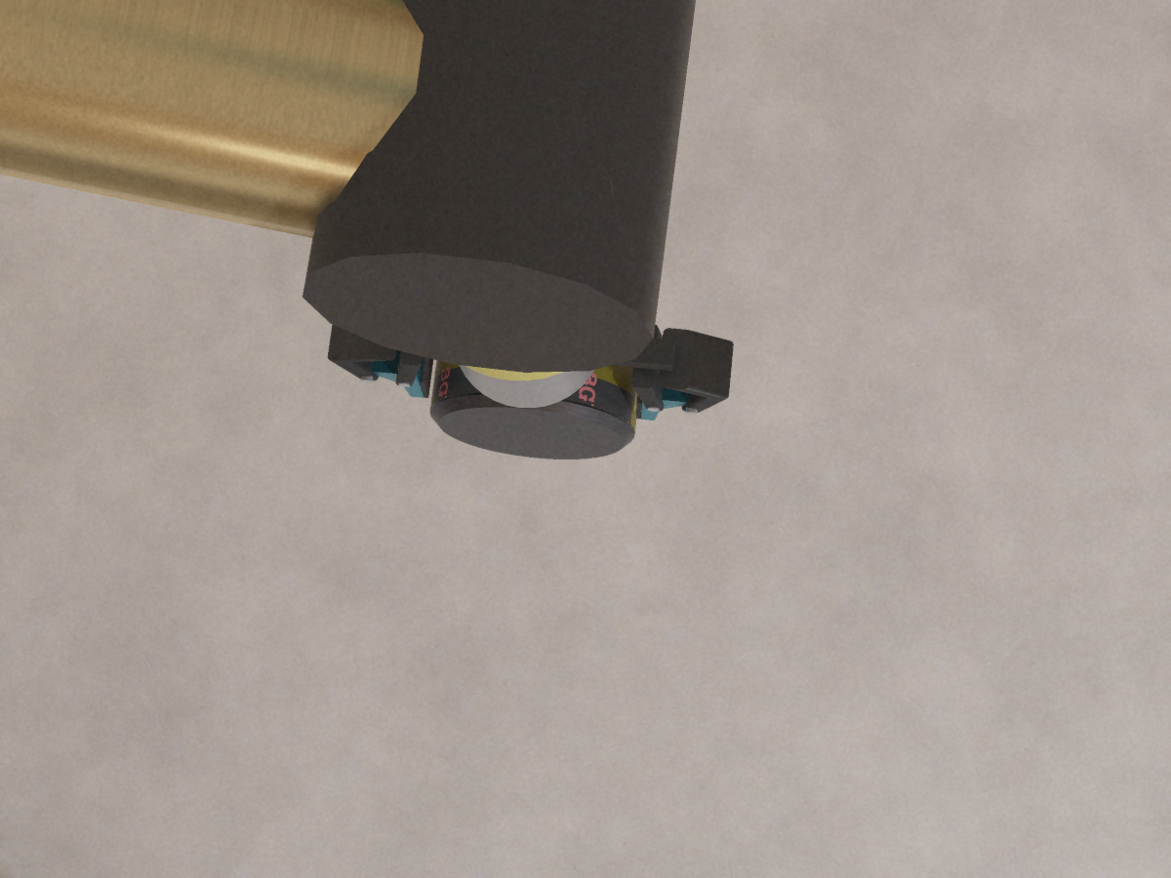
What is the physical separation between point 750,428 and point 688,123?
0.19 m

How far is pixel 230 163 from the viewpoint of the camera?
558 millimetres

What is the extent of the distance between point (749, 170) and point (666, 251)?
6.9cm

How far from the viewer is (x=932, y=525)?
1.13 m

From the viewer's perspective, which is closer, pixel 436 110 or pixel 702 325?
pixel 436 110

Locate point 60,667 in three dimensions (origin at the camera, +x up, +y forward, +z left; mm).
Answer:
(-124, 1117, 284)

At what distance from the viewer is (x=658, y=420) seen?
3.770ft

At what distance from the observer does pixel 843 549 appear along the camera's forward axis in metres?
1.13

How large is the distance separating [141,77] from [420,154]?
0.08m

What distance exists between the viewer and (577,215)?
550 mm

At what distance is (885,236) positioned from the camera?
3.859ft

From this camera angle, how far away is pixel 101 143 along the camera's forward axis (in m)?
0.55

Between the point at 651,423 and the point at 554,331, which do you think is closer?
the point at 554,331

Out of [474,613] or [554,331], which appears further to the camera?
[474,613]

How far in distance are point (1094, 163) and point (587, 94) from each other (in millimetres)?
696

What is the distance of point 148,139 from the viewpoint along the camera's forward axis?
1.811 ft

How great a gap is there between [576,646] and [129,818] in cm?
25.4

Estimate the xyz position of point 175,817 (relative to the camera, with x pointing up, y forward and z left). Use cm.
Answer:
(-20.1, 109.5, 21.8)

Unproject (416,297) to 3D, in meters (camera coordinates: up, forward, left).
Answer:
(0.040, 0.576, 0.047)

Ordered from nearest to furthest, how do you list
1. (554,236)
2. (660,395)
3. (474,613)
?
(554,236)
(660,395)
(474,613)

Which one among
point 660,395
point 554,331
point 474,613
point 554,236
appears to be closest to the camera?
point 554,236

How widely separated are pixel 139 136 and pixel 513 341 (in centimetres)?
12.4

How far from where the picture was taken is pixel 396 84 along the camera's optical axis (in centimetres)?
55.6
